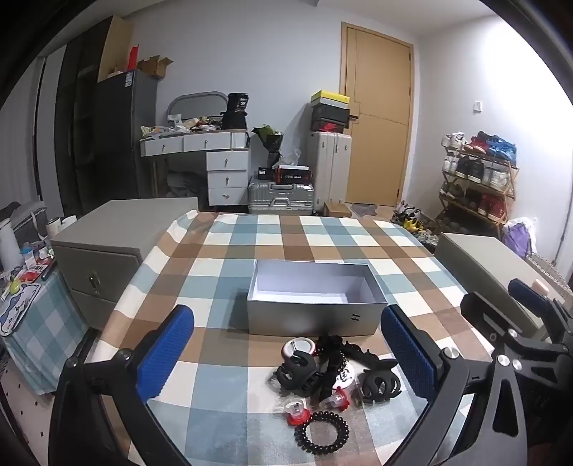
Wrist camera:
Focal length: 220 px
how about the open silver box at x=312, y=315, is it farther than 11 centimetres from the camera
(yes/no) -> Yes.
Depth to the checked tablecloth at x=229, y=258, please. -> About 45.4 centimetres.
the depth at the spot at x=277, y=86? -> About 172.6 centimetres.
Checking: how far is the spot at x=363, y=129 from my camera right now? -> About 200.3 centimetres.
Which has more distance from the camera: the spot at x=433, y=318 or the spot at x=191, y=208? -> The spot at x=191, y=208.
How far is the spot at x=294, y=416 from where the picture was taken? -> About 17.1 centimetres.
Of the spot at x=214, y=131 and the spot at x=147, y=302, which is a longer way from the camera? -> The spot at x=214, y=131.
